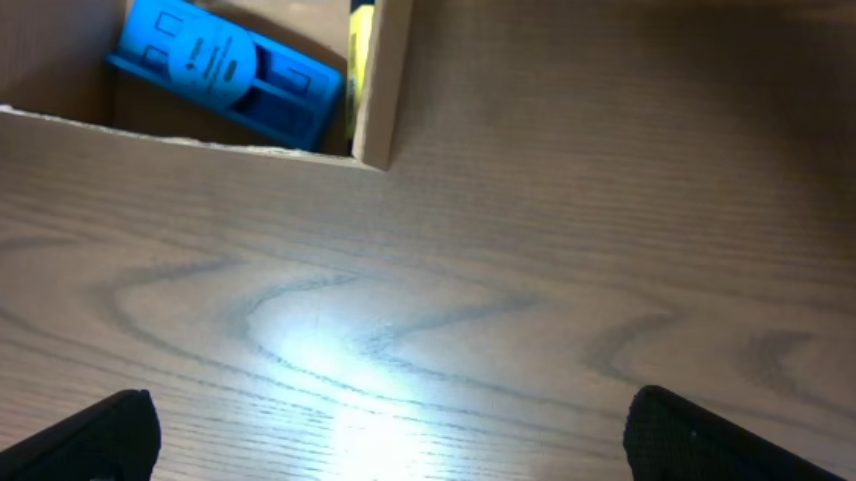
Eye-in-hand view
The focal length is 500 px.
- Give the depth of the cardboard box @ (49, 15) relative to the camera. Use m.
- In camera coordinates, the cardboard box @ (49, 15) has a depth of 0.26 m.
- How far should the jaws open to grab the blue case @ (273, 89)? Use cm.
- Measured across, the blue case @ (273, 89) comes to 5 cm.
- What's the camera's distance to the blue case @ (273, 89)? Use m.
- The estimated depth of the blue case @ (273, 89) from the camera is 0.29 m.
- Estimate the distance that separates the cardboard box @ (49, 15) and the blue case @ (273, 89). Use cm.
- As the crow flies, the cardboard box @ (49, 15) to the blue case @ (273, 89) is 12 cm.
